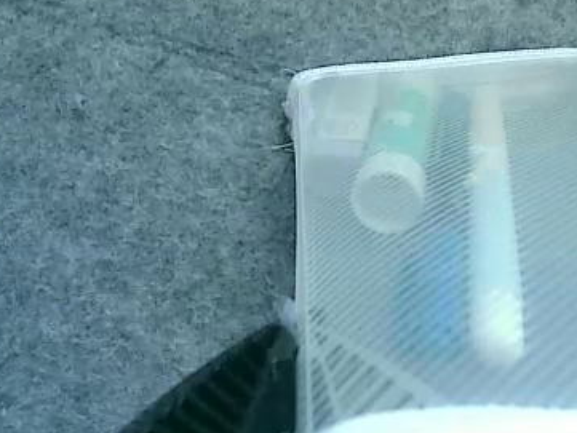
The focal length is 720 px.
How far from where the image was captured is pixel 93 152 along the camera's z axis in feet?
0.89

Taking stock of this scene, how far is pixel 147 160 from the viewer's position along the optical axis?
0.878ft

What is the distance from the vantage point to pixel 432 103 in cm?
24.6

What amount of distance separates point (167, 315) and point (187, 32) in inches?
4.07

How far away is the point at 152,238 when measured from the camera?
26.5cm

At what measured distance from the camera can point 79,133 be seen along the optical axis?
272 millimetres

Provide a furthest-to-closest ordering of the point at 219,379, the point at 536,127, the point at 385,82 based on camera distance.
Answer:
the point at 385,82
the point at 536,127
the point at 219,379

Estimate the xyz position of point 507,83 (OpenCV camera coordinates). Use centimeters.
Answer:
(7.5, -4.6, 24.5)

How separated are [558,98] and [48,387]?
204 millimetres

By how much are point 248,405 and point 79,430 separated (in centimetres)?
16.6

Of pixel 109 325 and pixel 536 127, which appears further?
pixel 109 325

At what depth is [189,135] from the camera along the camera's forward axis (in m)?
0.27

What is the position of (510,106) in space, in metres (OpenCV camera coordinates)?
(0.074, -0.037, 0.239)

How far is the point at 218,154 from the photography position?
0.27 meters

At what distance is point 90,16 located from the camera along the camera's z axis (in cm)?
27.6

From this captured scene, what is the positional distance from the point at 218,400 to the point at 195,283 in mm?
147

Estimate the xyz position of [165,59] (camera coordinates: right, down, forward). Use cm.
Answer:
(-4.5, -5.7, 27.0)

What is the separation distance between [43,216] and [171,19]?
8.6cm

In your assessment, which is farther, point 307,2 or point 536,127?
point 307,2

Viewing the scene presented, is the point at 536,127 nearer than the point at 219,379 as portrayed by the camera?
No

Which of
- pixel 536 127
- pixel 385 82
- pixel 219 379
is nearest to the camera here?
pixel 219 379

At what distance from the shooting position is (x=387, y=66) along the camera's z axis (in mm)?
261
